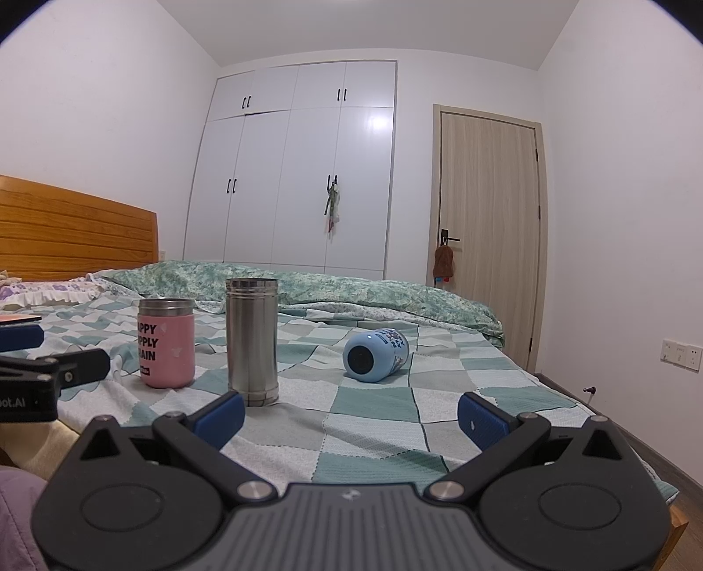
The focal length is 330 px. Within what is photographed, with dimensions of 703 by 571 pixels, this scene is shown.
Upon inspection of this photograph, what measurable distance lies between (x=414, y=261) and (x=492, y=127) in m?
1.336

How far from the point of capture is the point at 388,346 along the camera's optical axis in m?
0.514

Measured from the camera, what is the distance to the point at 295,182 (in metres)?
2.391

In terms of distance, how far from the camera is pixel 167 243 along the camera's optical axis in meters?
2.357

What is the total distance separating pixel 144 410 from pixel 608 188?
216.5 cm

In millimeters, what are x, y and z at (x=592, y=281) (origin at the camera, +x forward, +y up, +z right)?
(1574, 218, 1435)

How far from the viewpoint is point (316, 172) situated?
2363 mm

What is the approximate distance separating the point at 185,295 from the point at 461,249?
185.4 centimetres

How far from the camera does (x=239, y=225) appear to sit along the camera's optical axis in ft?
8.145

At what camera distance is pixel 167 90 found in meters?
1.867

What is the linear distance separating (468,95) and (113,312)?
284.3 centimetres

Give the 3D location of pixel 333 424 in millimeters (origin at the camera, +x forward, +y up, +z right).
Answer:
(325, -110, -21)

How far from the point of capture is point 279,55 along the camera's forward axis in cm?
233.6

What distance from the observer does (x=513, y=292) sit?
2236mm

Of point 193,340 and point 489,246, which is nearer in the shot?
point 193,340

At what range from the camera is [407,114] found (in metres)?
2.232

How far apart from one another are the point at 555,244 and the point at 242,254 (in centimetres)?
245.4

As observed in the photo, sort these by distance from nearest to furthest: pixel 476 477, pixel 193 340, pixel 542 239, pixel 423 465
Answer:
pixel 476 477 → pixel 423 465 → pixel 193 340 → pixel 542 239

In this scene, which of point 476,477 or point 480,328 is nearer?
point 476,477

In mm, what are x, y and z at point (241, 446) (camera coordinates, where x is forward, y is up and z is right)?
(242, -105, -92)

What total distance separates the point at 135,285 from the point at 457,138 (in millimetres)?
2403

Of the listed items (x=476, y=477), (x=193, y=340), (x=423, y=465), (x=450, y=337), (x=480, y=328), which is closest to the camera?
(x=476, y=477)

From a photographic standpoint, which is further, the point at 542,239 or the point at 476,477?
the point at 542,239
